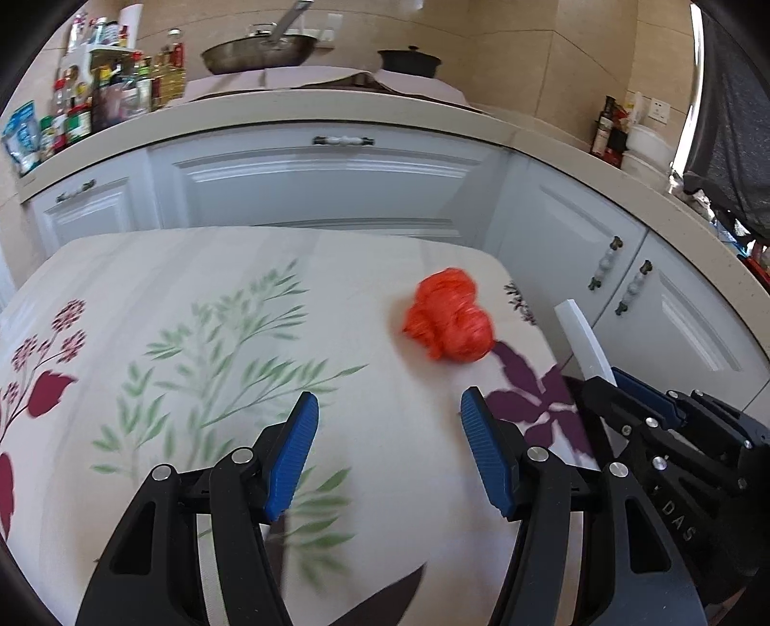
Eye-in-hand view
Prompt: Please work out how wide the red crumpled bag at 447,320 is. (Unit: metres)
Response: 0.06 m

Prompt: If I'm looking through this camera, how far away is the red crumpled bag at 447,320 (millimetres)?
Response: 196 mm

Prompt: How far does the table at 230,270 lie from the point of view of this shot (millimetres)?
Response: 260 mm

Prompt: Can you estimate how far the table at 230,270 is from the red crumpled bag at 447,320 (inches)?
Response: 8 in

